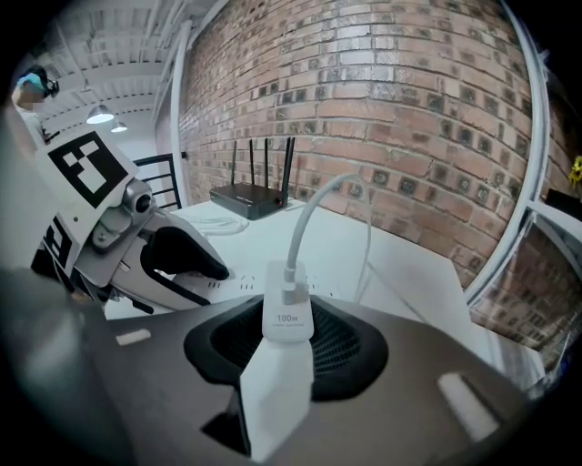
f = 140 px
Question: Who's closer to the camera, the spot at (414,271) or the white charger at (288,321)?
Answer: The white charger at (288,321), it seems.

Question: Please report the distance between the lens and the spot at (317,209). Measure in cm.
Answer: 46.8 cm.

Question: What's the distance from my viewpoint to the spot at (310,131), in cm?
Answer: That's 40.6 cm.

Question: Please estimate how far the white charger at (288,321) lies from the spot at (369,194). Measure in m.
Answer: roughly 0.410 m

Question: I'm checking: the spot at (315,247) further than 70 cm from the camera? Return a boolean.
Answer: False

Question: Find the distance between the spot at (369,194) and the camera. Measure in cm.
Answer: 37.0 cm.

